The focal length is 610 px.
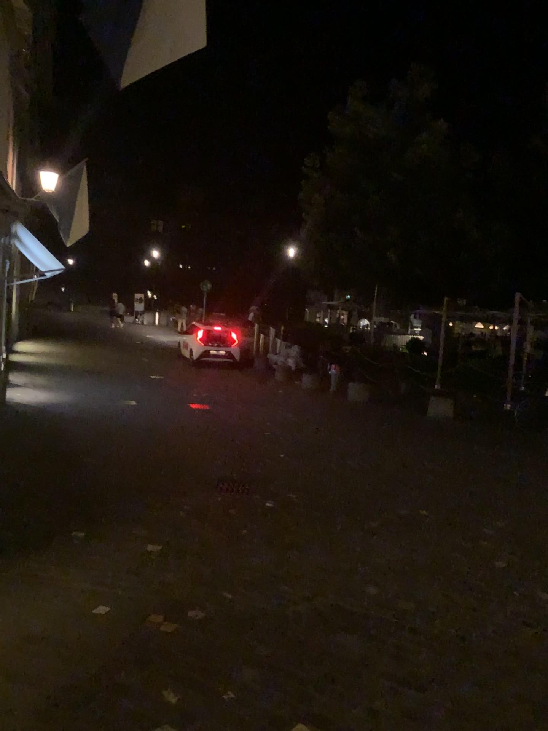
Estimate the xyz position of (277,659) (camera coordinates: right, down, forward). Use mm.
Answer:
(19, 1451, 2926)

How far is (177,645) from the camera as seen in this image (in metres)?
2.99

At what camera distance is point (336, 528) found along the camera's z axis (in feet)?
16.3

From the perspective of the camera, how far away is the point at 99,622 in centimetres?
316

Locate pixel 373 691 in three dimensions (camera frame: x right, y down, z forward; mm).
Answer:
(455, 1503, 2744)

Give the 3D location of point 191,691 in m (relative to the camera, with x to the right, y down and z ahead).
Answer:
(-0.35, 1.43, 2.62)

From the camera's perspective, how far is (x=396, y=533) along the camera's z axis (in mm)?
4895

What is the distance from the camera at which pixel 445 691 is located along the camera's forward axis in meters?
2.79

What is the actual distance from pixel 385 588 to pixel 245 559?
96 centimetres

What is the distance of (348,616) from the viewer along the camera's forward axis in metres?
3.43

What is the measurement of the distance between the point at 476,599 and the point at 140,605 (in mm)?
2050

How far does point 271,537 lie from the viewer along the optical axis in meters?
4.68

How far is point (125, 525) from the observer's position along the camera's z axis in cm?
466

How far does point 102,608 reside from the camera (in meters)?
3.32
